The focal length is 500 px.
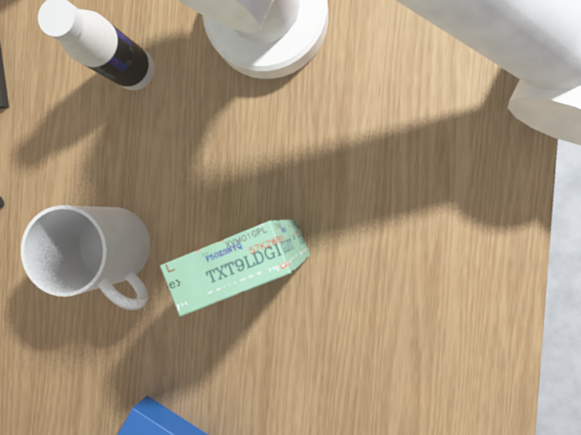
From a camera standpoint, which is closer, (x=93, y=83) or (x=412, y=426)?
(x=412, y=426)

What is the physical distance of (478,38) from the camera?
31.1 centimetres

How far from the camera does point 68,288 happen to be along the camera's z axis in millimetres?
458

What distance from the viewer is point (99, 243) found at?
1.730ft

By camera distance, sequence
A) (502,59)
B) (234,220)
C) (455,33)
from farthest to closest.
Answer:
(234,220)
(502,59)
(455,33)

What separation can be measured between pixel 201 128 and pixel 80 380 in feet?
0.97

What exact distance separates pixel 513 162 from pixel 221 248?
30.0cm

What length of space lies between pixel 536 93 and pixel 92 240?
43.6 centimetres

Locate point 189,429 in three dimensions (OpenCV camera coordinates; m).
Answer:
(-0.101, 0.214, 0.507)

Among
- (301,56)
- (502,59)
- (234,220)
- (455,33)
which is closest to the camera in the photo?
(455,33)

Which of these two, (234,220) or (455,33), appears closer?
(455,33)

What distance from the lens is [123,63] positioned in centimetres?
46.2

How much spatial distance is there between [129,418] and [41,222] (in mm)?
206

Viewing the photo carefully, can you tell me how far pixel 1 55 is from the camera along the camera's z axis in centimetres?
54.4

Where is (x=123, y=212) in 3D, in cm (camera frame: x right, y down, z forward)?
(-16.7, -0.5, 50.4)

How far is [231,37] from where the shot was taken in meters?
0.48

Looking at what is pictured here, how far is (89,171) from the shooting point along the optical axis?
0.53 metres

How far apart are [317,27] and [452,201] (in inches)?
8.20

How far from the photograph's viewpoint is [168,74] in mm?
522

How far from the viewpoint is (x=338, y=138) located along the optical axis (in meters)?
0.50

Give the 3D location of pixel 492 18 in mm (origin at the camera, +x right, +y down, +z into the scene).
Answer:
(116, -115, 291)

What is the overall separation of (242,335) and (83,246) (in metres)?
0.19
